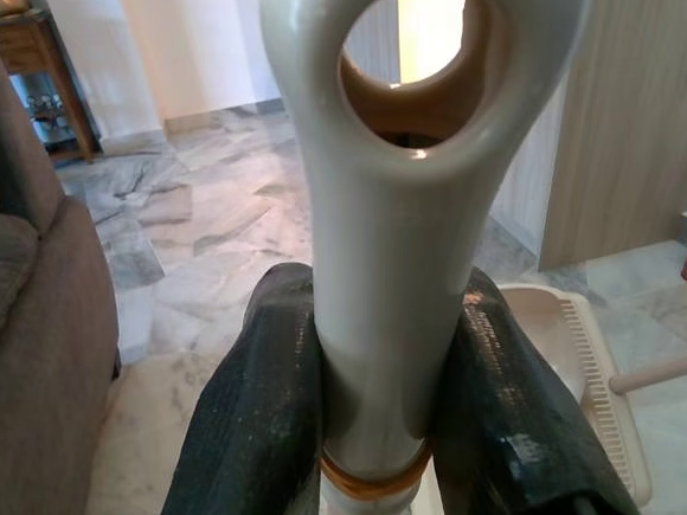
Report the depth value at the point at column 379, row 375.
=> approx. 6.9 centimeters
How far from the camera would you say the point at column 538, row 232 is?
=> approx. 126.5 centimeters
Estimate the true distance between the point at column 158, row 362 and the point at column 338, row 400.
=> approx. 118.4 centimeters
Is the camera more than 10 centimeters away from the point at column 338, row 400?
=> no
